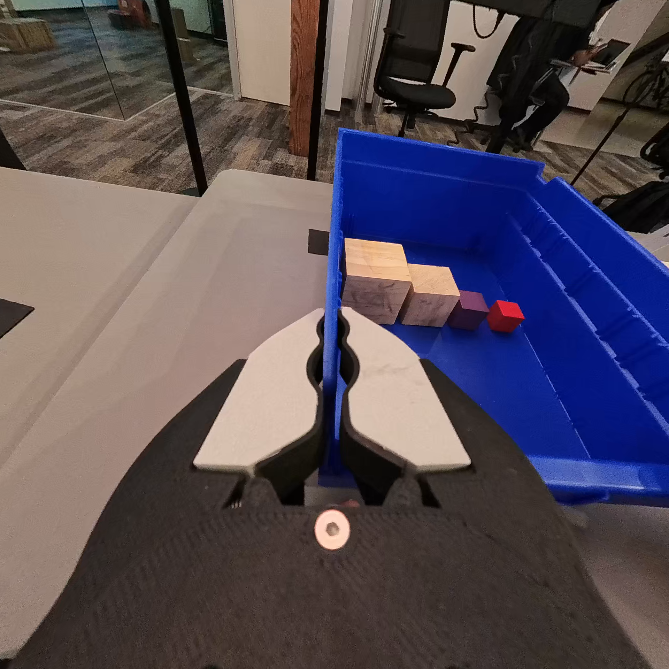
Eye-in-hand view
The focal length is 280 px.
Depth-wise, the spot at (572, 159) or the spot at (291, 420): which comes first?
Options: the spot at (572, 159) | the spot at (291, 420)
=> the spot at (291, 420)
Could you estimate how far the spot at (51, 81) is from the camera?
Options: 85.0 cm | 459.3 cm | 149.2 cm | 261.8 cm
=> 261.8 cm
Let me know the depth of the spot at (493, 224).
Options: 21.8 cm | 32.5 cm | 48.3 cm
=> 32.5 cm
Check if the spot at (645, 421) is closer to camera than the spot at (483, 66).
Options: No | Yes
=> Yes
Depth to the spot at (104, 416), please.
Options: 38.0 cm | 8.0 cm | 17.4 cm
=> 17.4 cm
